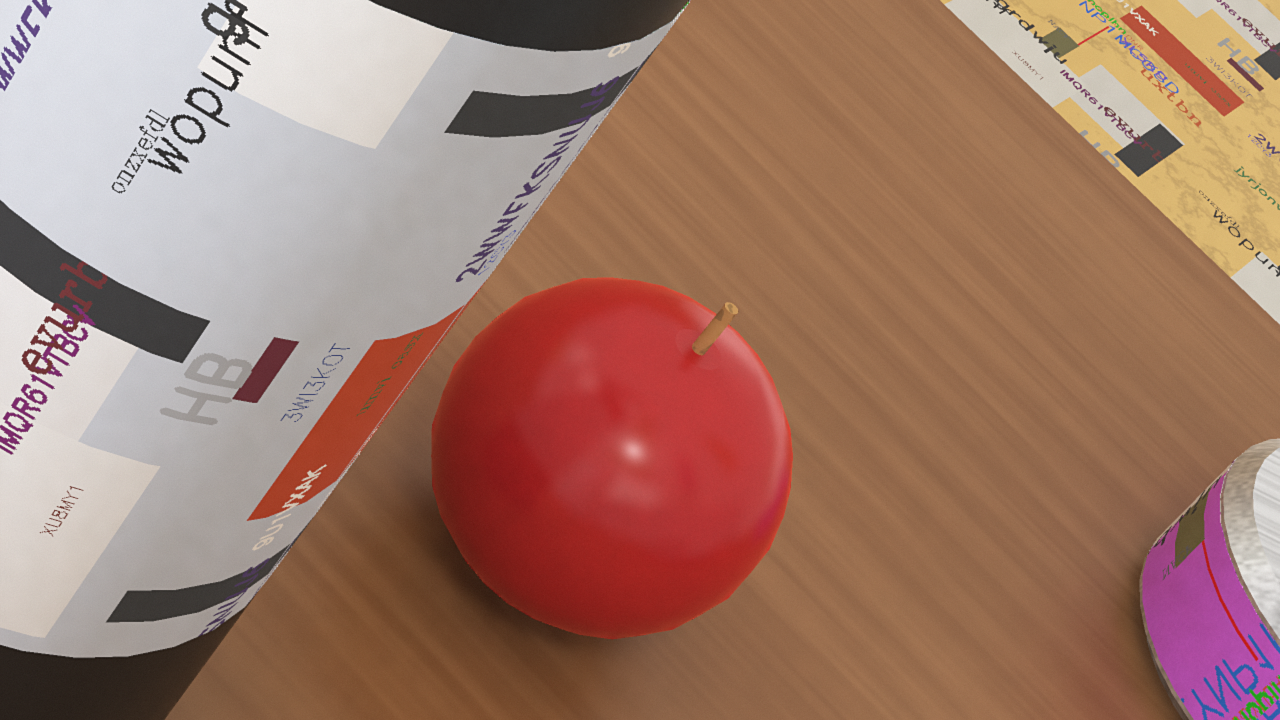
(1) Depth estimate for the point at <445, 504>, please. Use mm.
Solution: 516 mm
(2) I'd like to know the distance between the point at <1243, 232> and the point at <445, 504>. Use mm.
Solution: 1999 mm
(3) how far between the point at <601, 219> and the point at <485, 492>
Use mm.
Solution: 128 mm
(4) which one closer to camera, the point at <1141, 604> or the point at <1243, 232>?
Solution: the point at <1141, 604>
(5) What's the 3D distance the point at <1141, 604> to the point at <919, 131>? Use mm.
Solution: 137 mm
